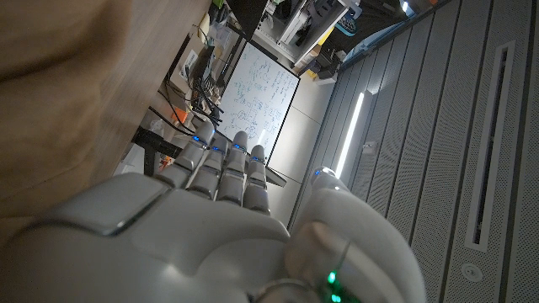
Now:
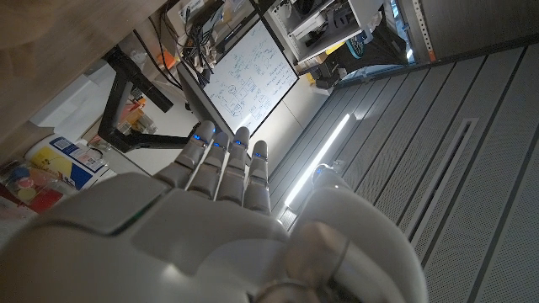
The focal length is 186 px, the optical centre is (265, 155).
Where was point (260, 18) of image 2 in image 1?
[247, 40]
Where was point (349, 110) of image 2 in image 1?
[362, 88]
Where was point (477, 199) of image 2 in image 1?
out of view
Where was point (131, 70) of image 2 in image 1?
[156, 141]
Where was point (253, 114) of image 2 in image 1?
[268, 129]
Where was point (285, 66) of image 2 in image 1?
[284, 73]
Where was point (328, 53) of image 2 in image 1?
[321, 43]
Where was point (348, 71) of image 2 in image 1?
[346, 51]
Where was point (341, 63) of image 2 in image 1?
[337, 47]
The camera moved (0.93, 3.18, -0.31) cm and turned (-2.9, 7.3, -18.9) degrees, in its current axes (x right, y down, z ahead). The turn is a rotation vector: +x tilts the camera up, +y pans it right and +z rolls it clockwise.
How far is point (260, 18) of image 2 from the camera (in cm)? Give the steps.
Same point in image 1: (247, 40)
Lens distortion: small, but non-square pixels can throw off triangulation
Depth by eye ≈ 203.5 cm
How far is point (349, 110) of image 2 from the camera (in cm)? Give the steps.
Same point in image 1: (362, 88)
Lens distortion: small
Without the rotation = (362, 88) rotated by (2.9, -7.3, 18.9) degrees = (352, 112)
Disparity in x = 352 − 349 = 3 px, too small to triangulate
Depth by eye ≈ 236.6 cm
